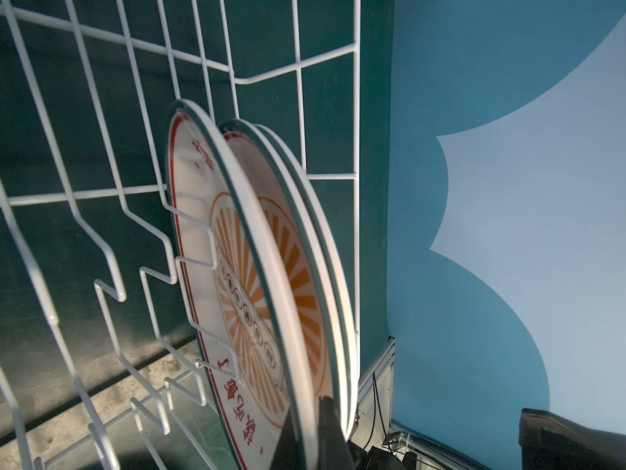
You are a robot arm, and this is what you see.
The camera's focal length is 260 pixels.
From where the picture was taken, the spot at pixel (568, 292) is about 0.463 metres away.
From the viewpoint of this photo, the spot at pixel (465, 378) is 0.615 metres away.
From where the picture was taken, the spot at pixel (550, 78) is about 0.412 metres away.
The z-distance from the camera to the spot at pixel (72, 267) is 0.164 metres.
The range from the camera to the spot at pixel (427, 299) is 0.617 metres.
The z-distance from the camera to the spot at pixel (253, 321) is 0.136 metres.
